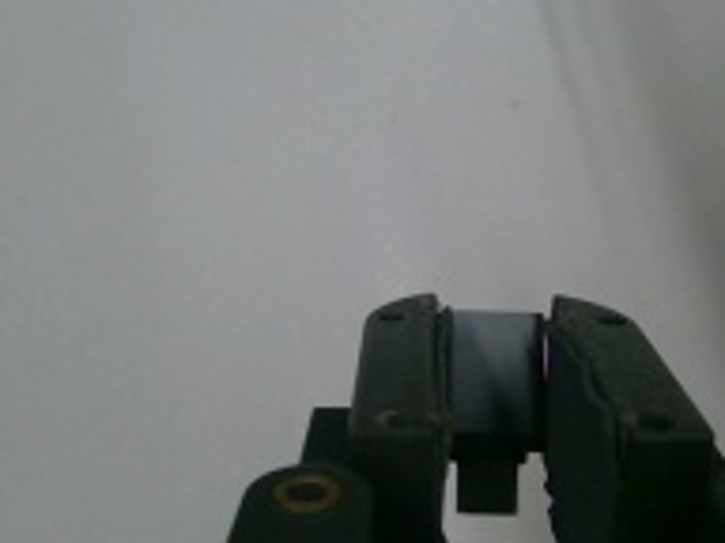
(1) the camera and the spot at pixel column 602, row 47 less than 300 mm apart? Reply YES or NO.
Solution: YES
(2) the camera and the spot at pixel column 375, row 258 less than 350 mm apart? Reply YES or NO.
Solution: YES
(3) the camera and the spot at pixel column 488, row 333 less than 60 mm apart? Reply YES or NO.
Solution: NO
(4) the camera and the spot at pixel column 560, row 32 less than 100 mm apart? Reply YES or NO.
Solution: NO
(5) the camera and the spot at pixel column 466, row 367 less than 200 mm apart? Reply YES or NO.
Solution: YES
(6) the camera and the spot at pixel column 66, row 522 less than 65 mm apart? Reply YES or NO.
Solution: NO
